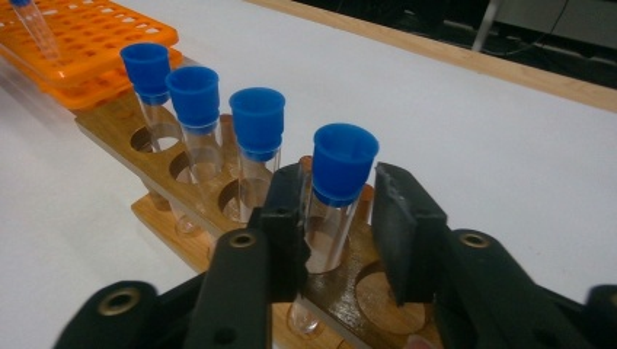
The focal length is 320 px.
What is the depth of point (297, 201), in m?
0.080
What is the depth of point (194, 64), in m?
0.367
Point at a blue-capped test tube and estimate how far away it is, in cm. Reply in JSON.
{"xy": [258, 102], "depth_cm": 9.6}
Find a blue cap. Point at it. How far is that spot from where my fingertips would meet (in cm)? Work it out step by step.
Where the fingertips would meet: pixel (332, 198), depth ≈ 11.2 cm
Blue cap: pixel (339, 159), depth ≈ 6.6 cm
Ahead = object depth − fingertip depth = 6.6 − 11.2 = -4.6 cm
Right of the fingertips ≈ -0.2 cm
Down from the fingertips ≈ -1.2 cm
Total distance = √(ahead² + right² + down²) = √((-4.6)² + (-0.2)² + (-1.2)²) = 4.8 cm
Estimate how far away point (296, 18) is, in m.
0.461
